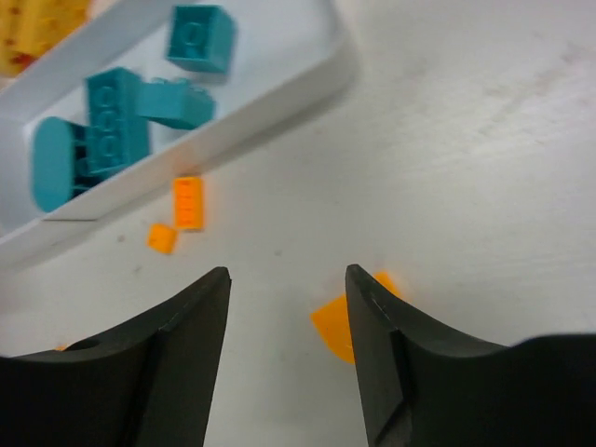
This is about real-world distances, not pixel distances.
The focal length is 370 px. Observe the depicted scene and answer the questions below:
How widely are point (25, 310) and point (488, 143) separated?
359mm

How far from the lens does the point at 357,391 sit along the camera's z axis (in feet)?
0.658

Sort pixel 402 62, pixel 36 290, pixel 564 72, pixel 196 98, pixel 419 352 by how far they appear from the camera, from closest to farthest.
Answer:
pixel 419 352 < pixel 564 72 < pixel 402 62 < pixel 196 98 < pixel 36 290

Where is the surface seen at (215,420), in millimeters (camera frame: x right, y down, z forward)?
(-54, 125, 234)

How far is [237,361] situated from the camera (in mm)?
228

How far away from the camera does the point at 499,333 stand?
0.175 m

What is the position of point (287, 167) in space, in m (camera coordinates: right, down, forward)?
(-0.007, -0.034, 0.214)

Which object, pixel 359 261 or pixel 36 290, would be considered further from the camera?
pixel 36 290

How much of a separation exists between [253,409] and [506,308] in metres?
0.154

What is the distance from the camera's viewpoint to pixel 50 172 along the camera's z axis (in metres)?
0.236

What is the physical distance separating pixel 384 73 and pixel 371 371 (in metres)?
0.155

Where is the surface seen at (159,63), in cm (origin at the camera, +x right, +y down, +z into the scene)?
(-9.4, -10.9, 24.4)

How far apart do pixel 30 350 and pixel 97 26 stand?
25.7 cm

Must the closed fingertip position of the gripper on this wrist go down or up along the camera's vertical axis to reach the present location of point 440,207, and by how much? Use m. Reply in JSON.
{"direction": "up", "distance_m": 0.029}

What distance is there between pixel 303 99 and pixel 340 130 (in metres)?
0.027

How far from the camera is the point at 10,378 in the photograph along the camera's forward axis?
0.042 metres

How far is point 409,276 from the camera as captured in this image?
190 millimetres

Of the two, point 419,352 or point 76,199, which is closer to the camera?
point 419,352

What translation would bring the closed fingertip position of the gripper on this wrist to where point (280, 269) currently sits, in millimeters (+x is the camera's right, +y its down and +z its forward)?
(-6, 6, 67)

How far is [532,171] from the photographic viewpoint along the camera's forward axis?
6.67 inches

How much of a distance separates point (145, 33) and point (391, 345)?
0.259 meters

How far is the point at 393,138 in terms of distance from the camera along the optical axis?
0.192m

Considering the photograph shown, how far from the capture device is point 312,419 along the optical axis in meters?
0.210

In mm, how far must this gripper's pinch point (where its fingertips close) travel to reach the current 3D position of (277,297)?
73

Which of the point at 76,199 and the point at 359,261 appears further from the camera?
the point at 76,199

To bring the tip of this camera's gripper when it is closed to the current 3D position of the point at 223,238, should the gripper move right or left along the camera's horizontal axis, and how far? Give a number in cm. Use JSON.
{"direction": "left", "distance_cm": 4.3}

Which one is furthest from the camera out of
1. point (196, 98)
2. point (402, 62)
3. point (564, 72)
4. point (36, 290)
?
point (36, 290)
